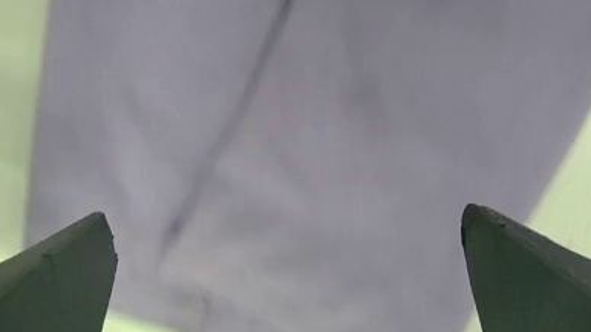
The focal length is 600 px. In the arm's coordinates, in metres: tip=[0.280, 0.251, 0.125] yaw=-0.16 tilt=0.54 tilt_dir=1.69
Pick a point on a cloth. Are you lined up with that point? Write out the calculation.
Cloth: at (348, 5)
Where the gripper would land: (335, 89)
Error right in the picture: about 0.005 m
Error up in the picture: about 0.036 m
Picture right, in the arm's axes = (cos(yaw), sin(yaw)) = (cos(-0.16), sin(-0.16)) = (0.987, -0.159)
Picture up, in the arm's axes = (-sin(yaw), cos(yaw)) = (0.159, 0.987)
Move = error right * picture right + error up * picture up = 0.005 * (0.987, -0.159) + 0.036 * (0.159, 0.987) = (0.011, 0.035) m
Target = tip + move = (0.280, 0.251) + (0.011, 0.035) = (0.291, 0.286) m
Length of the move = sqrt(0.011^2 + 0.035^2) = 0.037 m
Lined up (within 0.02 m)? 0.037 >= 0.02, so no
